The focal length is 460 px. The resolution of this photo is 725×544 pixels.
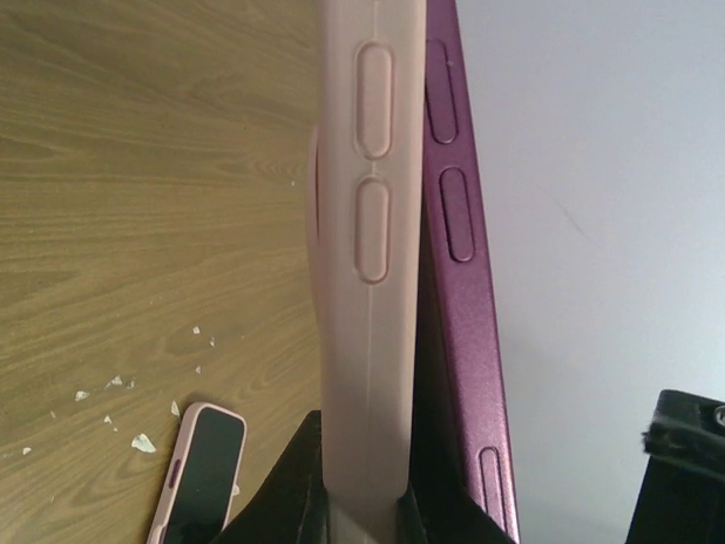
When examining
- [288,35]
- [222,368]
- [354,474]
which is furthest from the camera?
[288,35]

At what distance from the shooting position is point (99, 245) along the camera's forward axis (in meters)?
0.287

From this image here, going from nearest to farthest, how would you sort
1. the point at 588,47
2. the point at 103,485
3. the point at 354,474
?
the point at 354,474
the point at 103,485
the point at 588,47

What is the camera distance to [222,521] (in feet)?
1.194

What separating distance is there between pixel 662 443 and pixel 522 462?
63.4 centimetres

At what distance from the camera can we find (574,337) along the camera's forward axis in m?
0.655

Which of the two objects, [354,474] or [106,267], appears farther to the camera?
[106,267]

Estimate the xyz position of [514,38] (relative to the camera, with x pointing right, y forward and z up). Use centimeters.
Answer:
(20.5, 61.7, 31.5)

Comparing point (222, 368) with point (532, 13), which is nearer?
point (222, 368)

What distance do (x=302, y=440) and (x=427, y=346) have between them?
0.027m

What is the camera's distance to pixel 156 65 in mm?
338

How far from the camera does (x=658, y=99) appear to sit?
0.575m

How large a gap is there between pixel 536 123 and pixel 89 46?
0.535 meters

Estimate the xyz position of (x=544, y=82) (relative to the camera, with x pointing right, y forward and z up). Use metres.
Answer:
(0.244, 0.613, 0.253)

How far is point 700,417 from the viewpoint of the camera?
0.461 feet

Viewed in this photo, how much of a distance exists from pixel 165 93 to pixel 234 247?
5.45 inches

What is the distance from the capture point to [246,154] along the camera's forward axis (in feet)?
1.458

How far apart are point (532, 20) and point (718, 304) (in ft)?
1.454

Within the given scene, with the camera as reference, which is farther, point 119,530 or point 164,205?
point 164,205

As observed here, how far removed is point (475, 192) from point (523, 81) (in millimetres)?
643

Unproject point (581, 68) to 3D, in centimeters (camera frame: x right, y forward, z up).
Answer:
(28.5, 59.7, 26.5)

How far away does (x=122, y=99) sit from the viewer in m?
0.309

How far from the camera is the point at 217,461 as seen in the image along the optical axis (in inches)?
14.32
